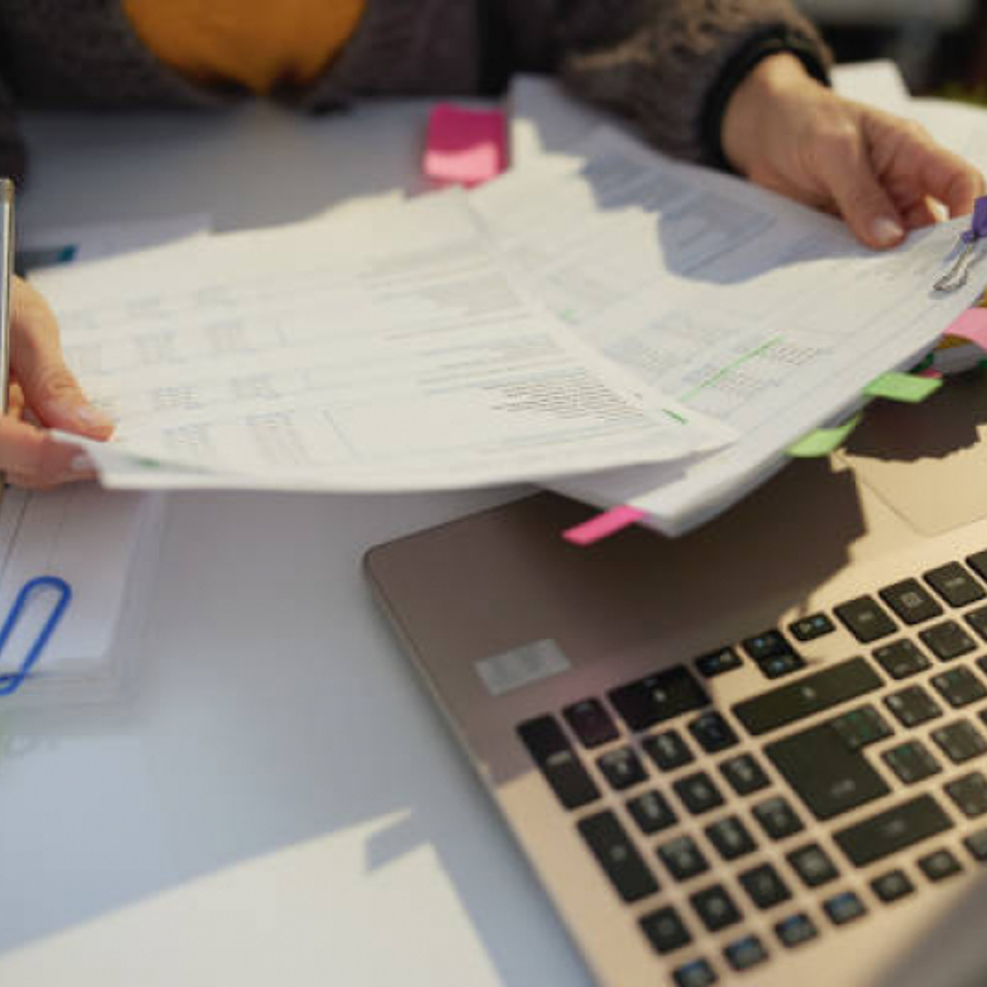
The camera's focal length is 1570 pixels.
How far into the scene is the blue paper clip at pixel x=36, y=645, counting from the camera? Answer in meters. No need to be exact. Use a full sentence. The blue paper clip at pixel x=36, y=645 has a depth from the camera of 0.54 m.
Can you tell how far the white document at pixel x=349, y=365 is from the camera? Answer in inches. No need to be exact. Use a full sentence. Looking through the camera, the white document at pixel x=349, y=365 is about 24 in away.
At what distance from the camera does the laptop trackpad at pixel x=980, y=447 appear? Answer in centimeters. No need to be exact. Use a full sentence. The laptop trackpad at pixel x=980, y=447 sits 60 cm from the camera.
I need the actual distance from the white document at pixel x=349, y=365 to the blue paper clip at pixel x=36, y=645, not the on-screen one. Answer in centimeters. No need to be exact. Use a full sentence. The white document at pixel x=349, y=365 and the blue paper clip at pixel x=36, y=645 sit about 16 cm from each other.
